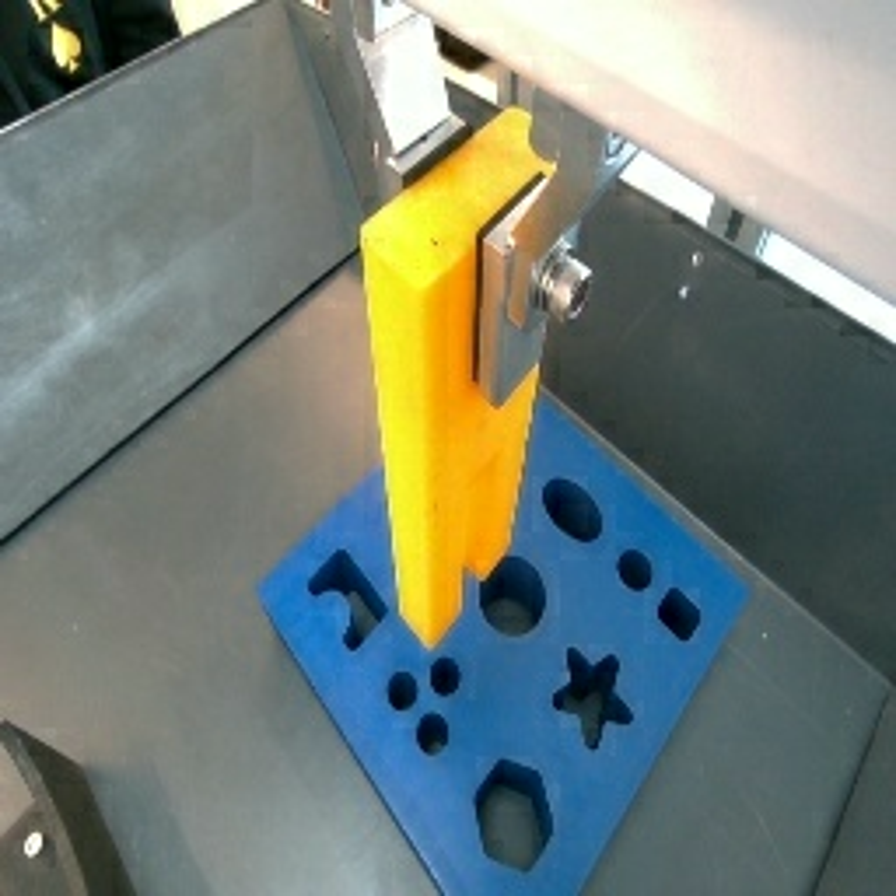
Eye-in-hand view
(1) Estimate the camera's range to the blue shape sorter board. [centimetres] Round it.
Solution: 31 centimetres
